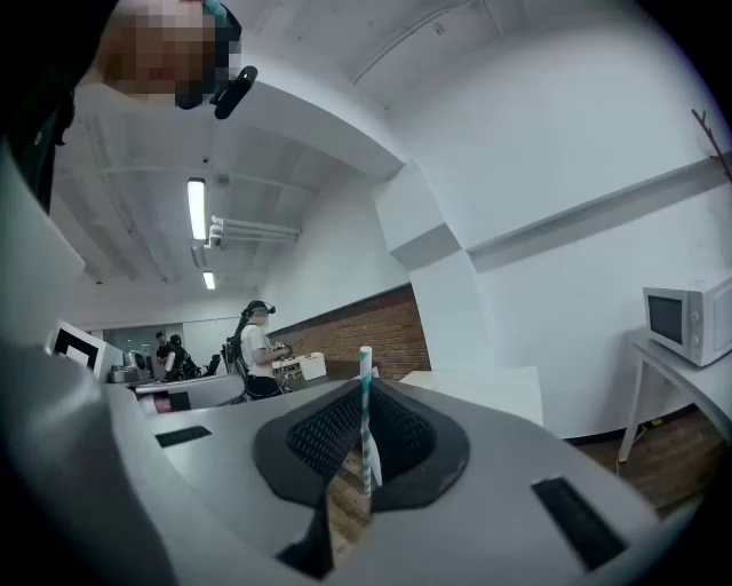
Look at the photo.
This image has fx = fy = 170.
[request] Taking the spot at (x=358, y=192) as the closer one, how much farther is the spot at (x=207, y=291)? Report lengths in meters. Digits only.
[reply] 2.39
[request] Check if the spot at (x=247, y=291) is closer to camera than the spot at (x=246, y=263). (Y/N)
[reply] N.
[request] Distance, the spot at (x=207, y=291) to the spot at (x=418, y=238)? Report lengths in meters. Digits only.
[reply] 5.85
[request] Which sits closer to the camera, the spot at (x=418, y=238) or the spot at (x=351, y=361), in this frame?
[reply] spot at (x=418, y=238)
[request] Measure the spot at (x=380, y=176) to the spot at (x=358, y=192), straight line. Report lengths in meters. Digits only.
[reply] 0.61
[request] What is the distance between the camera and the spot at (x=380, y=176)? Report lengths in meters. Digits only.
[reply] 1.08
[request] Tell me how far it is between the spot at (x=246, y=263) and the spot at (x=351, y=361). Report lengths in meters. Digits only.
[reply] 3.55
